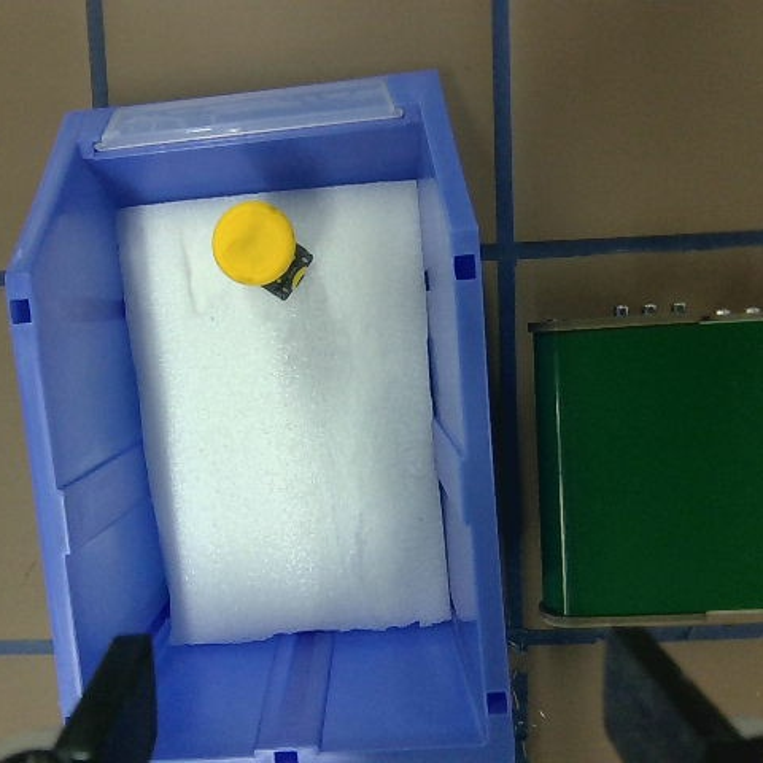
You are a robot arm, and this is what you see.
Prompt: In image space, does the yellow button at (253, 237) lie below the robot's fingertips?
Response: no

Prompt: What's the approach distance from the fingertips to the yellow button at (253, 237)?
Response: approximately 18.7 cm

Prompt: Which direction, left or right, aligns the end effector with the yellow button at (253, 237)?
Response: left

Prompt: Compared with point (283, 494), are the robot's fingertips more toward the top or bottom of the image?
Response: bottom

